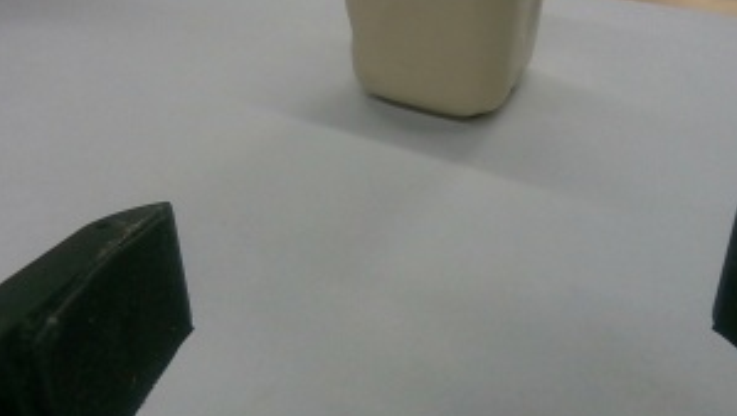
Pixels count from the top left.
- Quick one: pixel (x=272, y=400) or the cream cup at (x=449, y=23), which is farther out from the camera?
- the cream cup at (x=449, y=23)
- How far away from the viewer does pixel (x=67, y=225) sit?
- 22.6 cm
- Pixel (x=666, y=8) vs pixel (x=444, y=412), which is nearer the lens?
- pixel (x=444, y=412)
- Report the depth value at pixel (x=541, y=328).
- 17.2 cm
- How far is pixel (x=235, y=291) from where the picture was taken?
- 19.4 cm
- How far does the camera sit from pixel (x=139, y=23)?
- 37.5 cm
